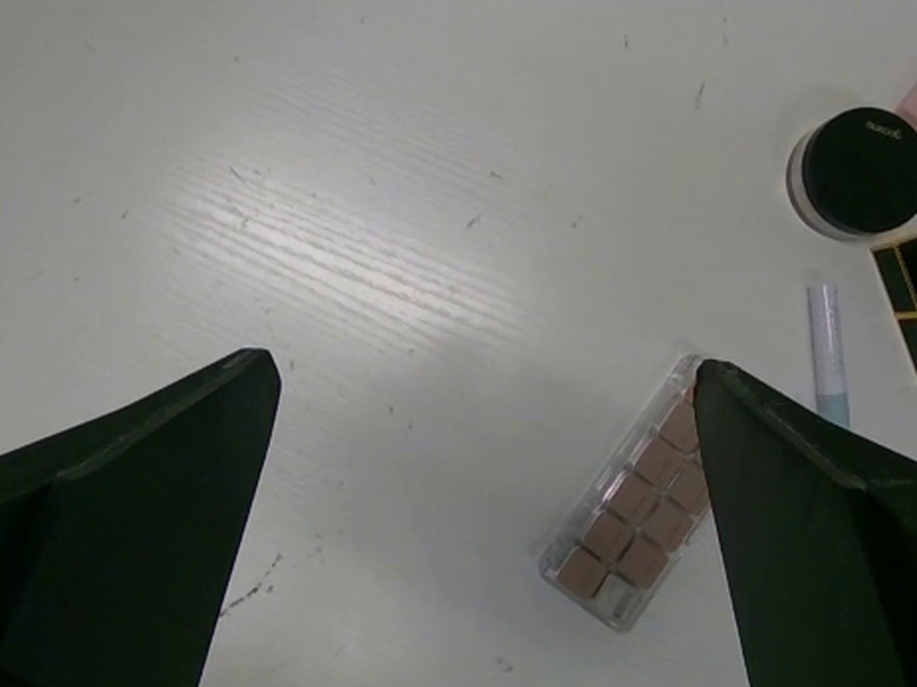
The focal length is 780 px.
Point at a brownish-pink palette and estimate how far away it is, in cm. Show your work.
Pixel: (620, 541)
Edge pixels: (611, 463), (697, 523)
Apparent size = √((697 − 611)² + (523 − 463)²) = 105 px
Actual size ≈ 4.9 cm
Distance = focal length × actual size ÷ apparent size = 780 × 4.9 ÷ 105 = 36.4 cm
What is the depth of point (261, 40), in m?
0.382
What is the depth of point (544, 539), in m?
0.373
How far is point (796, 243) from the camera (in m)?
0.395
